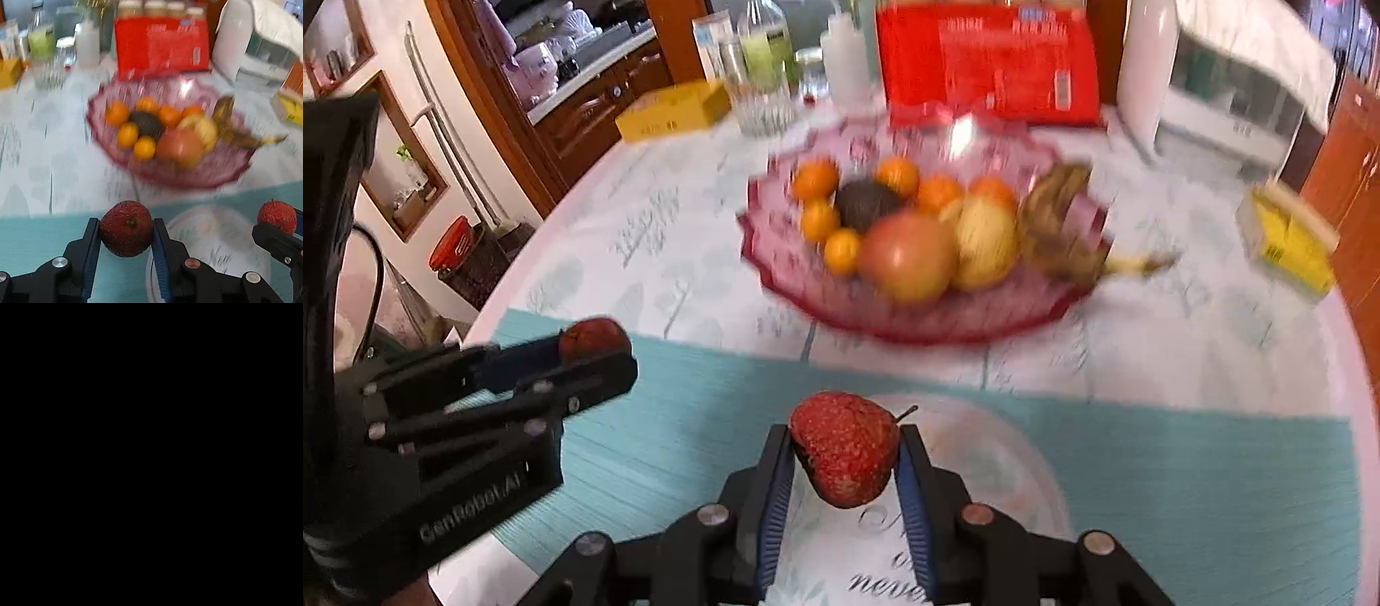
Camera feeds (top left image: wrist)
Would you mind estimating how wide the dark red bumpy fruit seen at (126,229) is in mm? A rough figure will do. 31 millimeters
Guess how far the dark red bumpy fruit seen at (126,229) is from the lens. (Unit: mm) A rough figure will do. 103 millimeters
